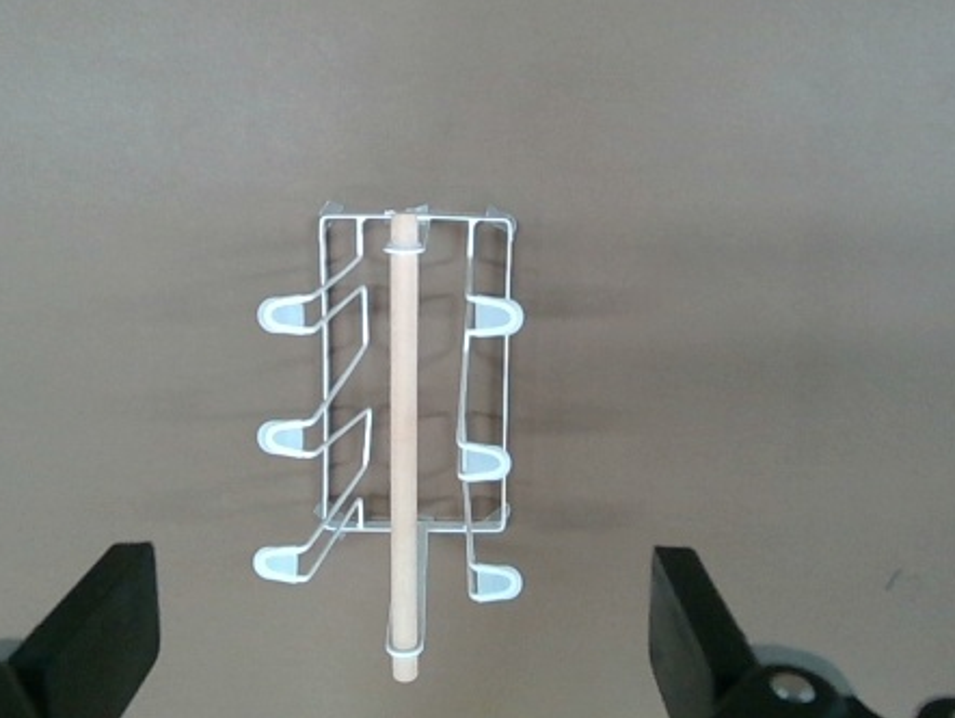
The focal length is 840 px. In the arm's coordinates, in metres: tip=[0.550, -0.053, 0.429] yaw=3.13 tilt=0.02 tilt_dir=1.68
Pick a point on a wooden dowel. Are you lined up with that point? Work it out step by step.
Wooden dowel: at (402, 308)
Where the gripper would land: (441, 303)
Offset right in the picture ≈ -0.015 m
Offset up in the picture ≈ 0.022 m
Picture right, in the arm's axes = (cos(yaw), sin(yaw)) = (cos(3.13), sin(3.13)) = (-1.000, 0.012)
Picture up, in the arm's axes = (-sin(yaw), cos(yaw)) = (-0.012, -1.000)
Move = offset right × picture right + offset up × picture up = -0.015 × (-1.000, 0.012) + 0.022 × (-0.012, -1.000) = (0.015, -0.022) m
New position = tip + move = (0.550, -0.053) + (0.015, -0.022) = (0.565, -0.075) m
Length of the move = √(0.015² + (-0.022)²) = 0.027 m
Lined up (within 0.02 m)? 0.027 ≥ 0.02, so no
